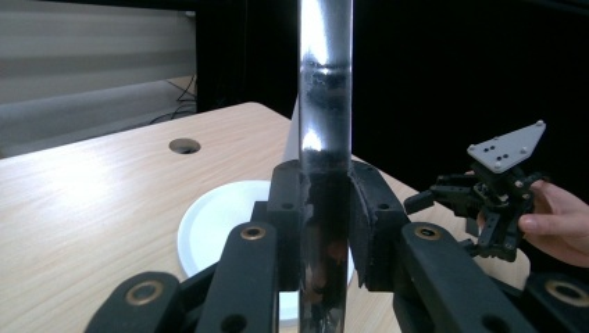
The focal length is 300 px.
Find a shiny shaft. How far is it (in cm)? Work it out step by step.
Pixel: (324, 14)
Edge pixels: (300, 165), (349, 165)
Apparent span = 349 − 300 = 49 px
Actual span ≈ 1.5 cm
Depth = focal length × actual span ÷ apparent span = 300 × 1.5 ÷ 49 = 9.2 cm
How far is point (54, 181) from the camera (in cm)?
36.5
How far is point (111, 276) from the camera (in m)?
0.286
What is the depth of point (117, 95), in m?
1.746
